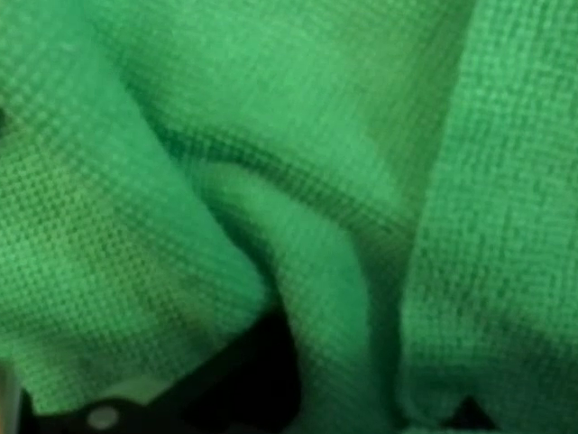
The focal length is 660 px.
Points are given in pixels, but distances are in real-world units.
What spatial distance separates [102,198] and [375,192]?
0.172 feet

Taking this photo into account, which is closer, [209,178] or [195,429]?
[195,429]

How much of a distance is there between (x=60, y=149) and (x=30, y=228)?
0.072 ft

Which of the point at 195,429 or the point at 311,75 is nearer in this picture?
the point at 195,429

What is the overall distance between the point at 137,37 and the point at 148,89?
10 millimetres

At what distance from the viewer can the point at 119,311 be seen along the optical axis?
0.447 ft

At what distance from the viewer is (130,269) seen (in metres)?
0.135

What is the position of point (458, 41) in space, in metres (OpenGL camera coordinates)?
(0.032, 0.033, -0.122)

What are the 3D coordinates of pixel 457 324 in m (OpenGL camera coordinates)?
(0.033, -0.021, -0.127)

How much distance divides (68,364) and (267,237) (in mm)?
51

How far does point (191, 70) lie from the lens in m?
0.133

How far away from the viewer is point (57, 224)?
13.6cm

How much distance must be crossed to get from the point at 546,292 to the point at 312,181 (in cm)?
5.0

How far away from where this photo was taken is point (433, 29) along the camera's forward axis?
12.4 cm

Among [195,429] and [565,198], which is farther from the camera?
[565,198]

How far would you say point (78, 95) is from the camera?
0.123m

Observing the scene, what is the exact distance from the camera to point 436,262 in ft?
0.410

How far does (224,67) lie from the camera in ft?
0.433

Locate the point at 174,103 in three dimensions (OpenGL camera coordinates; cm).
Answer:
(-2.3, 2.3, -13.3)

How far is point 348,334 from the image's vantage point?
0.421 feet

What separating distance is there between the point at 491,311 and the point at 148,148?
73 millimetres
